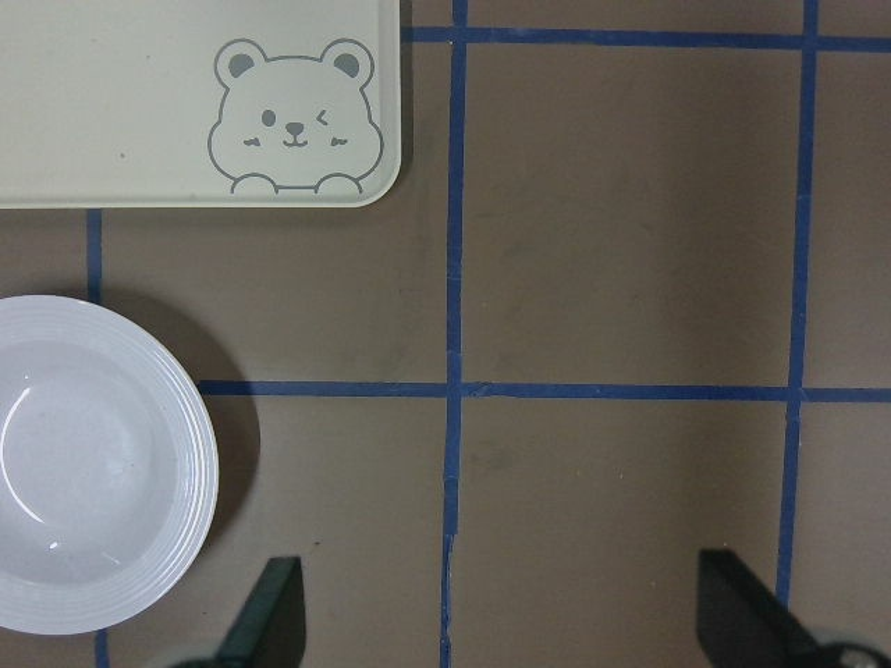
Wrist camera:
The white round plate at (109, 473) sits 36.8 centimetres from the gripper's fingertips.
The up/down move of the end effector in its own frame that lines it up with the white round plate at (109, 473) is 6.1 centimetres down.
